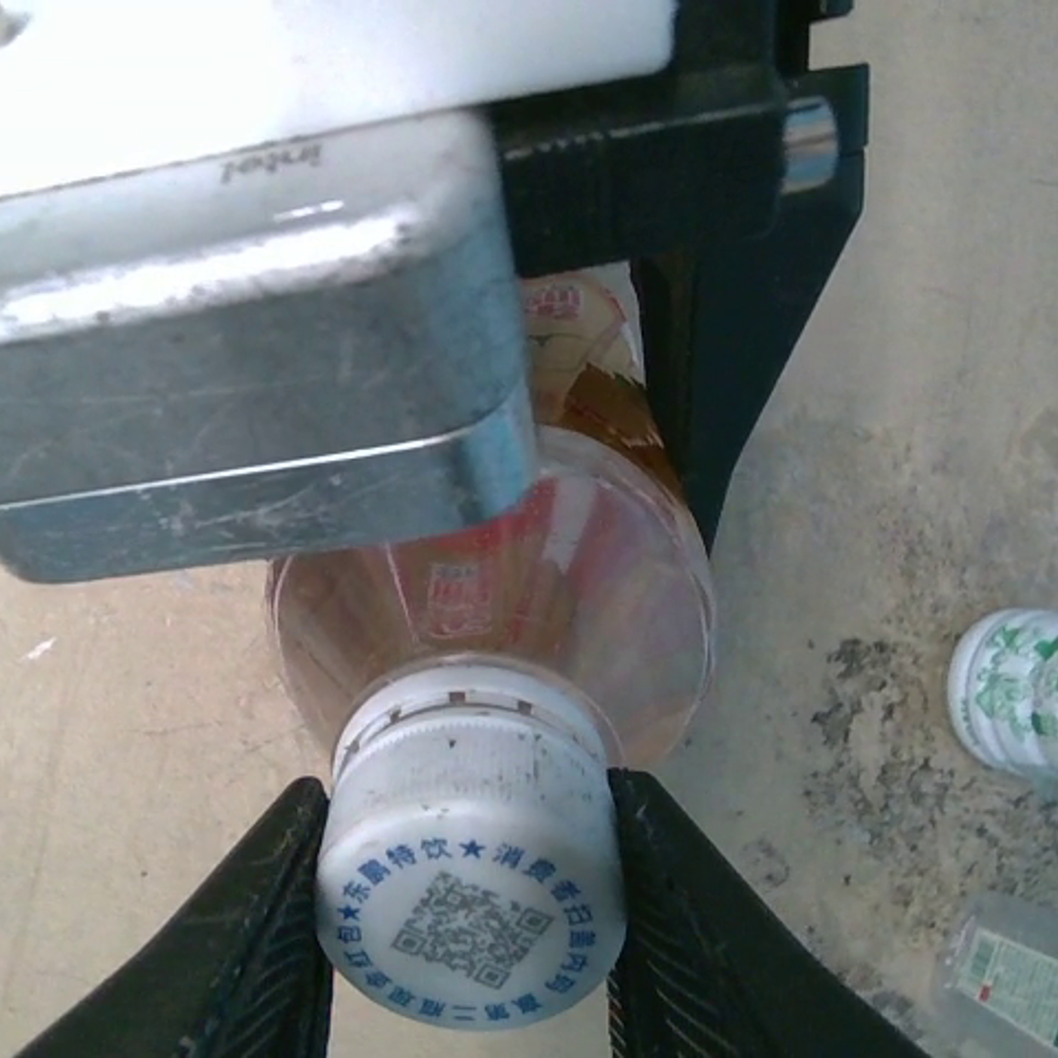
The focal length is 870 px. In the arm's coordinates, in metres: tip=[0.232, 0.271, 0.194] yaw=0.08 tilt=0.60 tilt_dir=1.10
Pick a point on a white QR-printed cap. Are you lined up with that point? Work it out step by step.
White QR-printed cap: pixel (470, 893)
Where the gripper would land if it went straight down: (472, 818)
Error right in the image ≈ -0.007 m
Error up in the image ≈ 0.000 m
Image right, in the arm's axes = (cos(yaw), sin(yaw)) = (cos(0.08), sin(0.08)) = (0.997, 0.080)
Image up, in the arm's axes = (-sin(yaw), cos(yaw)) = (-0.080, 0.997)
Move = error right · image right + error up · image up = -0.007 · (0.997, 0.080) + 0.000 · (-0.080, 0.997) = (-0.007, -0.001) m
Target = tip + move = (0.232, 0.271) + (-0.007, -0.001) = (0.225, 0.270) m
Length of the move = √((-0.007)² + (-0.001)²) = 0.007 m
Lined up (within 0.02 m)? 0.007 < 0.02, so yes
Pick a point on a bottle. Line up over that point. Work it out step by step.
Bottle: pixel (494, 662)
Where the gripper would land if it went straight down: (472, 818)
Error right in the image ≈ 0.000 m
Error up in the image ≈ 0.018 m
Image right, in the arm's axes = (cos(yaw), sin(yaw)) = (cos(0.08), sin(0.08)) = (0.997, 0.080)
Image up, in the arm's axes = (-sin(yaw), cos(yaw)) = (-0.080, 0.997)
Move = error right · image right + error up · image up = 0.000 · (0.997, 0.080) + 0.018 · (-0.080, 0.997) = (-0.001, 0.018) m
Target = tip + move = (0.232, 0.271) + (-0.001, 0.018) = (0.231, 0.289) m
Length of the move = √((-0.001)² + 0.018²) = 0.018 m
Already lined up (within 0.02 m)? 0.018 < 0.02, so yes
